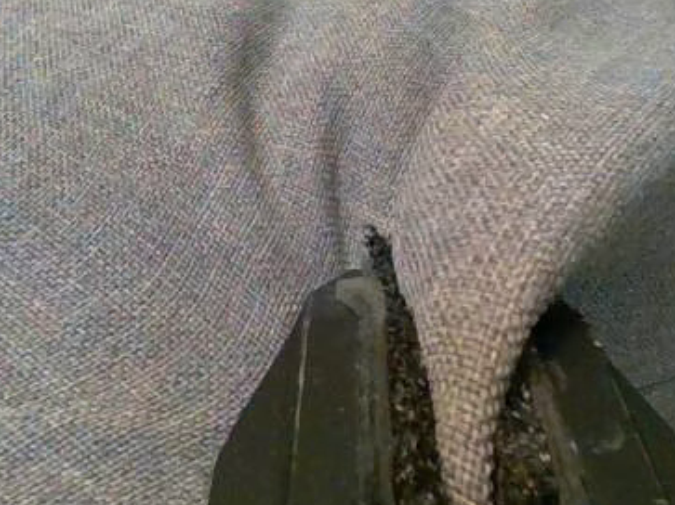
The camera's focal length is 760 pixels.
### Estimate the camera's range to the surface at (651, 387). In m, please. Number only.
0.117

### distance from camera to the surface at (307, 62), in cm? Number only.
12.4

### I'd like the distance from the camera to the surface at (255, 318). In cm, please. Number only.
10.1

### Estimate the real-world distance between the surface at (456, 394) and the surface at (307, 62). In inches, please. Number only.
2.8

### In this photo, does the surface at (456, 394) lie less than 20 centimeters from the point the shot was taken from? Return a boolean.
True

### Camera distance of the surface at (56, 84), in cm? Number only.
11.6

